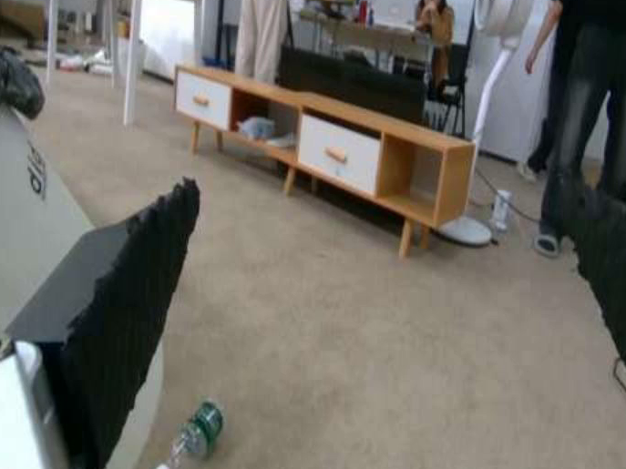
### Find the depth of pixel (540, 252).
Roughly 216.5 cm.

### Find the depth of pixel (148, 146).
Roughly 266.4 cm.

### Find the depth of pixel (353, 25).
Roughly 336.8 cm.

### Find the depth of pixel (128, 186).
Roughly 204.8 cm.

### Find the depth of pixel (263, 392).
Roughly 107.3 cm.

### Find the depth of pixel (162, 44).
Roughly 464.5 cm.

